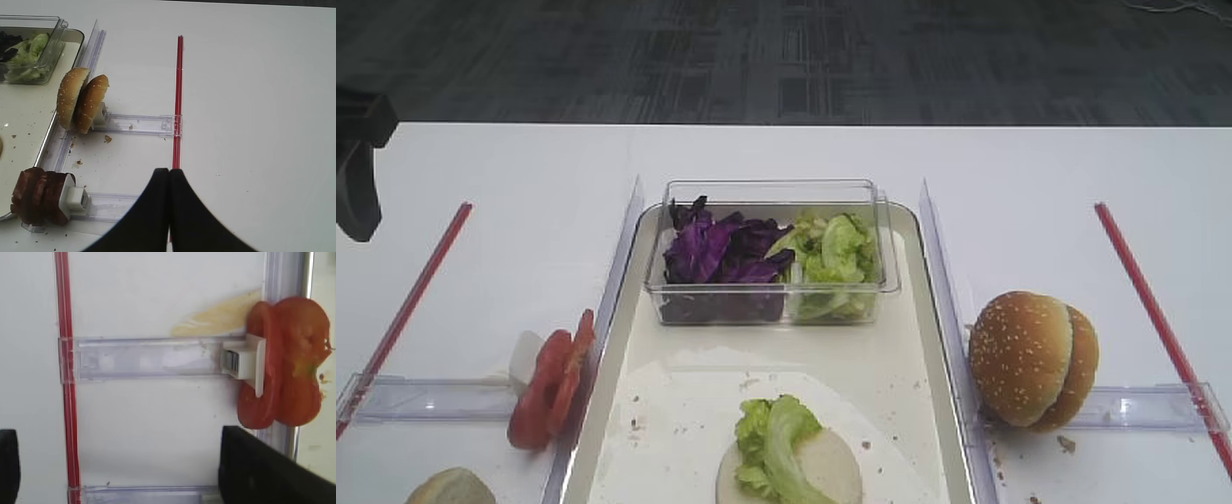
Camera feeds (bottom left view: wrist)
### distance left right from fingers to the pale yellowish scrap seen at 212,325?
Approximately 7.9 cm to the right.

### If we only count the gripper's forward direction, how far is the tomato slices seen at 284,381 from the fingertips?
12.9 cm more.

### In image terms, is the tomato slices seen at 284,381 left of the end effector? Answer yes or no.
No

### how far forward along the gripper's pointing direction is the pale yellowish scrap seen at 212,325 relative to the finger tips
17.7 cm in the pointing direction.

